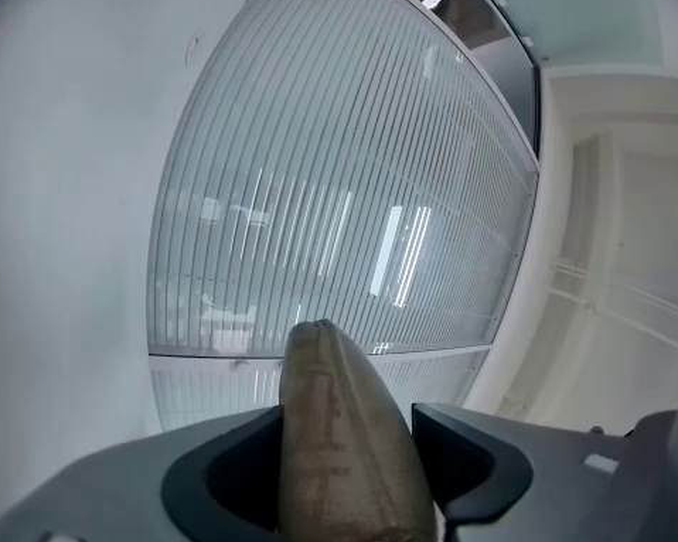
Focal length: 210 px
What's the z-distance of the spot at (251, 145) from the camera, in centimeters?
Approx. 36.3 cm.
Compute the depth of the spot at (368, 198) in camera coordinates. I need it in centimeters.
Approx. 50.2 cm.
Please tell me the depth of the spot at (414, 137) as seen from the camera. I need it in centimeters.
Approx. 51.9 cm.
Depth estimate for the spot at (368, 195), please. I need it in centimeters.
Approx. 50.0 cm.
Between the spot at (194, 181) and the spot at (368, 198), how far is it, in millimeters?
Approx. 362 mm.
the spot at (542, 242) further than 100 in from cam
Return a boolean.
False
